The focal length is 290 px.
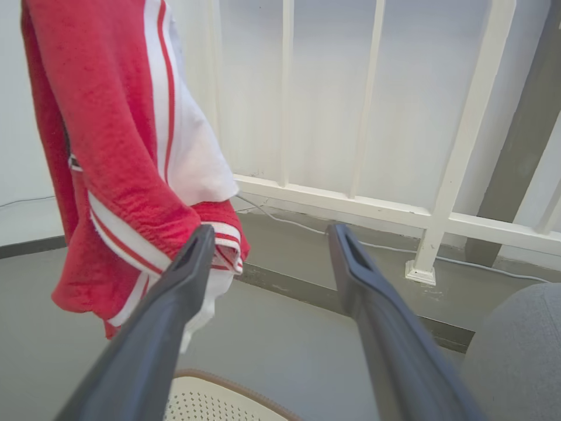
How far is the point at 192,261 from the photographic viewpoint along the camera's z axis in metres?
0.089

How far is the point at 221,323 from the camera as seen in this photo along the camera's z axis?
2.297ft

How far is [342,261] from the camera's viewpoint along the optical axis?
3.61 inches

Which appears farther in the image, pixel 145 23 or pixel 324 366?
pixel 324 366

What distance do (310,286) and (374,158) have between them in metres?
0.467

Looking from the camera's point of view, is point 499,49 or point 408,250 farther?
point 408,250

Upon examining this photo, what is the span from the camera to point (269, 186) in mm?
822

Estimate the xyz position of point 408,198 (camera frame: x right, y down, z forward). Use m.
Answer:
(0.412, -0.038, 0.946)

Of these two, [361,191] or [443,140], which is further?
[361,191]

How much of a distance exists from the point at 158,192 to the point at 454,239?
1.007 meters

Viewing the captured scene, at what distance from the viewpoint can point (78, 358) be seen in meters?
0.590

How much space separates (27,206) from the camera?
0.868 metres

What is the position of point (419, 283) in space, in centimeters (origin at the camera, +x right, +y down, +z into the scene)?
(35.7, 18.7, 75.5)

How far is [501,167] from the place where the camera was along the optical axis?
77.5 centimetres

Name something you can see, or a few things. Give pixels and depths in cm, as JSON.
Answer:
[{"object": "grey seat", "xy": [542, 351], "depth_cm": 33.1}, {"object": "basket", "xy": [214, 400], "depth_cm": 45.9}, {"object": "red garment", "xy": [120, 169], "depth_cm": 12.4}, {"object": "white railing", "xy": [447, 175], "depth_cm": 64.3}]

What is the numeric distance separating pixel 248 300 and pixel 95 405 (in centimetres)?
74.7

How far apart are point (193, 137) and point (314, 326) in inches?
25.36

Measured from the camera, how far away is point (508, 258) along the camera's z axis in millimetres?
860
